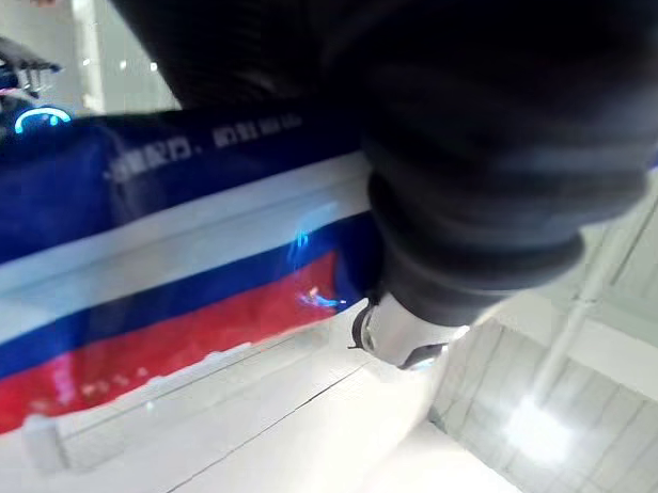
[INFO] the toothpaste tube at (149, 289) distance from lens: 6 centimetres
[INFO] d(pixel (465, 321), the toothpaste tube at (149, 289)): 8 centimetres
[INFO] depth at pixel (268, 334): 7 centimetres
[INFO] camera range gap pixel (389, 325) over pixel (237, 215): 3 centimetres
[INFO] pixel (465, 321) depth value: 9 centimetres
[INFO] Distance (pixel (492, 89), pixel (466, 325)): 6 centimetres
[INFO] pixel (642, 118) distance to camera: 5 centimetres
